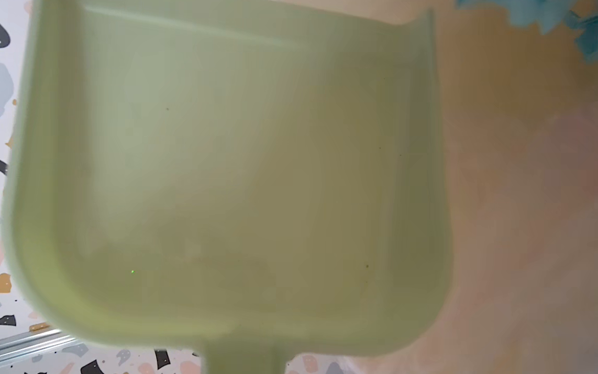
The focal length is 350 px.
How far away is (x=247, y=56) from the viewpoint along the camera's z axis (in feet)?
0.40

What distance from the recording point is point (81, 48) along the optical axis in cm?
10.6

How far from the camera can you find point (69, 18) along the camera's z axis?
0.350ft

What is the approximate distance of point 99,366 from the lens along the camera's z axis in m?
0.54

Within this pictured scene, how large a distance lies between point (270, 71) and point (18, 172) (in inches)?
3.14

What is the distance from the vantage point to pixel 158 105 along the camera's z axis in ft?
0.36

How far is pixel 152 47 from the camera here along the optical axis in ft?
0.37

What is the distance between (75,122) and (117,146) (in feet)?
0.04

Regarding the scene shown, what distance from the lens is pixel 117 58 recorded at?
109 mm

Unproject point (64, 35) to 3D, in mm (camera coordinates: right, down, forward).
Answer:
(-72, -43, 104)

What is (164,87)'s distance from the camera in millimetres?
111

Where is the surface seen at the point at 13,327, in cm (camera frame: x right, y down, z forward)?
(-49.1, 22.0, 50.6)
